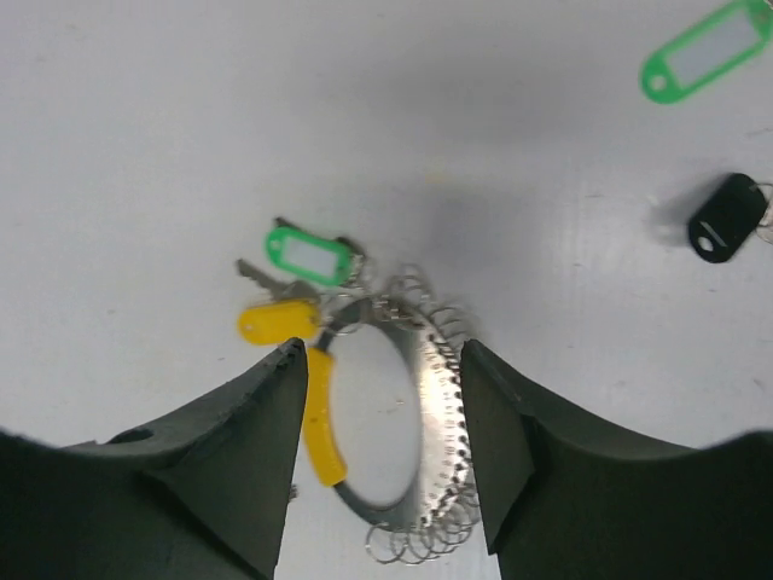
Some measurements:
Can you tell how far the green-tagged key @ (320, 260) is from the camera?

The green-tagged key @ (320, 260) sits about 24.2 cm away.

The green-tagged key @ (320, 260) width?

I'd say 2.2 cm.

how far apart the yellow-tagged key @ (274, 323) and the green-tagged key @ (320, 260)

Around 4.4 cm.

